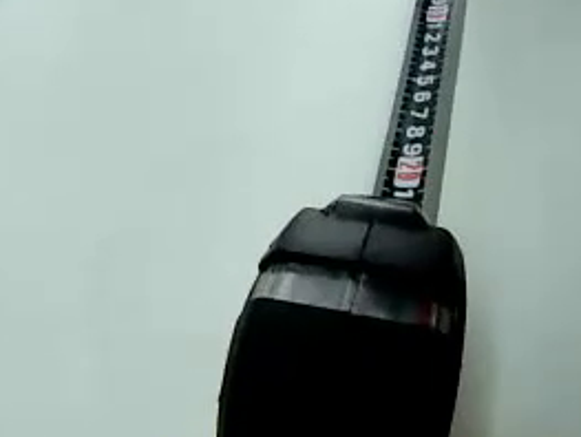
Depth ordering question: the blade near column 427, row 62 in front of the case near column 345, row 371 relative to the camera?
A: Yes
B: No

B

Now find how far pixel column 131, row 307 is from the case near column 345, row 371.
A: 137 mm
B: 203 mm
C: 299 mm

A

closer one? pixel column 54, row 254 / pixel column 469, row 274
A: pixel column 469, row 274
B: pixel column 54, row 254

A

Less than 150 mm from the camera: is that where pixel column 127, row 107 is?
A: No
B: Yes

A

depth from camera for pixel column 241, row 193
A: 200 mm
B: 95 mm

A

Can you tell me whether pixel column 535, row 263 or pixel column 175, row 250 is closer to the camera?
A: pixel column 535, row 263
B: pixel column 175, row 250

A

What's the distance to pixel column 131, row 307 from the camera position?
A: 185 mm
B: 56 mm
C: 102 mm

A

